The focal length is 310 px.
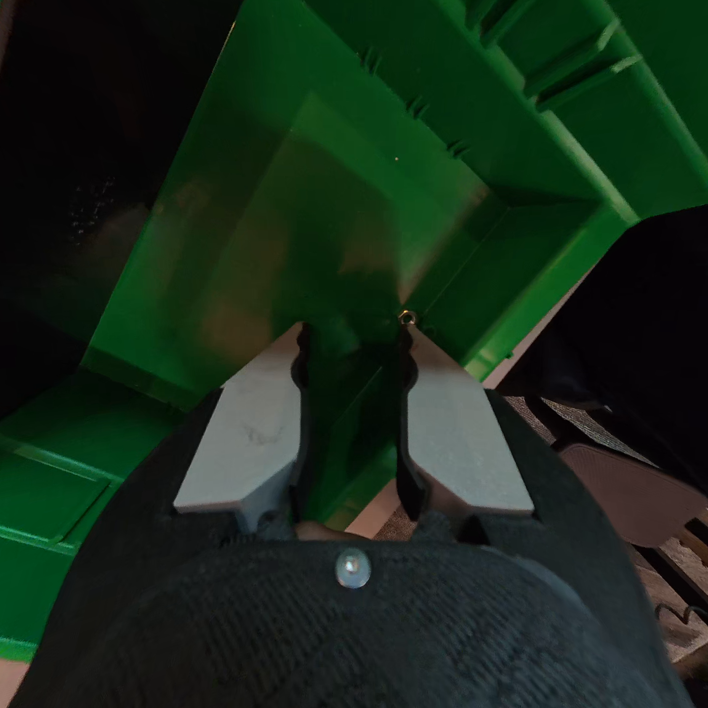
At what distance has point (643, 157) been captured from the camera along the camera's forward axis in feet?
0.269

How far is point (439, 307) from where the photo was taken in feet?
0.504

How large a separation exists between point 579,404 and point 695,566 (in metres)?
2.068

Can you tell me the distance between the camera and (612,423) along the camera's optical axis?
1.528 ft

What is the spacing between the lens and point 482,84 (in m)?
0.091

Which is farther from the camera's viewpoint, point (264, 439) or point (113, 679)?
point (264, 439)

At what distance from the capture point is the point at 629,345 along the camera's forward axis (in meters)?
0.282

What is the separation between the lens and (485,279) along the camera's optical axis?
0.441 feet

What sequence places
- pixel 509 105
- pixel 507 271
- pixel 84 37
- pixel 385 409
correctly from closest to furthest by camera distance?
pixel 84 37 → pixel 509 105 → pixel 507 271 → pixel 385 409

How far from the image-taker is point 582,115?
0.082 m

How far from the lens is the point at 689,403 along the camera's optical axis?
250 millimetres

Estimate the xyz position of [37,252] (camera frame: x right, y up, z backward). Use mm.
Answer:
(-88, 28, -86)

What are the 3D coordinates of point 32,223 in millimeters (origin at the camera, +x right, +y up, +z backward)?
(-82, 33, -78)

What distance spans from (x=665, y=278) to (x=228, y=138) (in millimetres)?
321

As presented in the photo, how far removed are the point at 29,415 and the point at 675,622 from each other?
124.68 inches

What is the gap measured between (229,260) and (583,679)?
0.160 meters

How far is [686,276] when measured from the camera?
228mm

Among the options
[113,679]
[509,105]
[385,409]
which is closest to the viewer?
[113,679]

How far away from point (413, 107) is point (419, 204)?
35mm

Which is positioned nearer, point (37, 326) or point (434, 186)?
point (37, 326)

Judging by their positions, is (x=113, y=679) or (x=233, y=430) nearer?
(x=113, y=679)

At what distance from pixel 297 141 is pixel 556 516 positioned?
14.9 cm

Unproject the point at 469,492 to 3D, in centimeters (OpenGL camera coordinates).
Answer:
(2.4, -2.9, -6.5)
